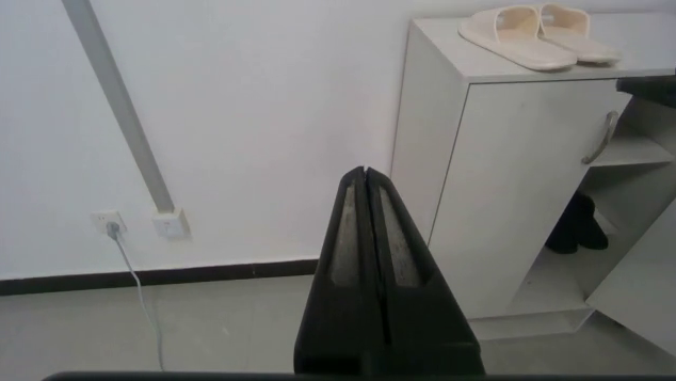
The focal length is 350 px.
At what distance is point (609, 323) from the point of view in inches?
35.83

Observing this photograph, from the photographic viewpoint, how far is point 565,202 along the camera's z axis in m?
0.540

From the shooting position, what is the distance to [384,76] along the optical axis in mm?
632

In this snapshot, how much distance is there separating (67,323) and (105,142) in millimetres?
503

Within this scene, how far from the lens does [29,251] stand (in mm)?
798

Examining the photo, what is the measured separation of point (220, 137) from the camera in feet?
2.190

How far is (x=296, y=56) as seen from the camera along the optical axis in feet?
1.951

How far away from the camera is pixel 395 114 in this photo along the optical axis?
0.677 m

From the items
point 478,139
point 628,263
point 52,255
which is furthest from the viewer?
point 52,255

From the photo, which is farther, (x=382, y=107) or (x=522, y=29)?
(x=382, y=107)

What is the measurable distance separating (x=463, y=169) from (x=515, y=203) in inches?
5.14

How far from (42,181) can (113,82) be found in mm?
291

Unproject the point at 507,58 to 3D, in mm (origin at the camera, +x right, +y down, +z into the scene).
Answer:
(204, -160, 420)

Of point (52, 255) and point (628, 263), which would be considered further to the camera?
point (52, 255)

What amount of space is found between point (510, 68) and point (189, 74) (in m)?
0.496

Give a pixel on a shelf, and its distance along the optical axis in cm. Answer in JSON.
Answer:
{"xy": [626, 153], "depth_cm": 59.2}

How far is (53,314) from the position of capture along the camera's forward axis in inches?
33.19

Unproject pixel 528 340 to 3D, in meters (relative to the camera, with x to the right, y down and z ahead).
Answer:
(0.482, 0.381, 0.872)
